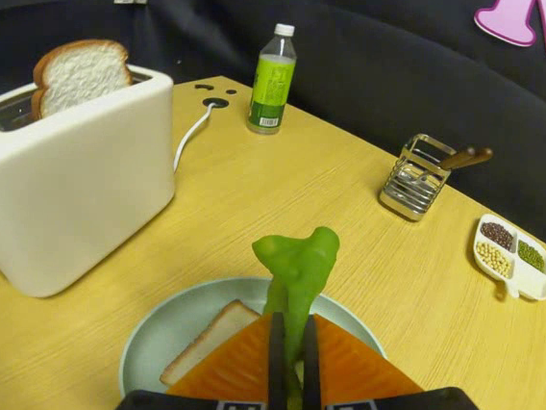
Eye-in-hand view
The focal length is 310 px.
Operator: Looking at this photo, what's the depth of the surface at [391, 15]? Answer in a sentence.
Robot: The picture puts the surface at [391, 15] at a depth of 45.6 cm.
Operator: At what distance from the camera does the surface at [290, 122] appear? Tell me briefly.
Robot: The surface at [290, 122] sits 59.2 cm from the camera.
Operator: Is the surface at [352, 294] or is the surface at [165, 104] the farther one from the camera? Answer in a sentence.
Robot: Between the surface at [352, 294] and the surface at [165, 104], the one lying at greater depth is the surface at [352, 294].
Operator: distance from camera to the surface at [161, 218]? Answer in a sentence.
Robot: Along the camera's viewing axis, the surface at [161, 218] is 32.9 cm out.
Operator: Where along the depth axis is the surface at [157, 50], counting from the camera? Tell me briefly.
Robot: The surface at [157, 50] sits 78.7 cm from the camera.
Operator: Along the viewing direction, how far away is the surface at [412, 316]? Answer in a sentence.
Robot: In this image, the depth of the surface at [412, 316] is roughly 28.0 cm.
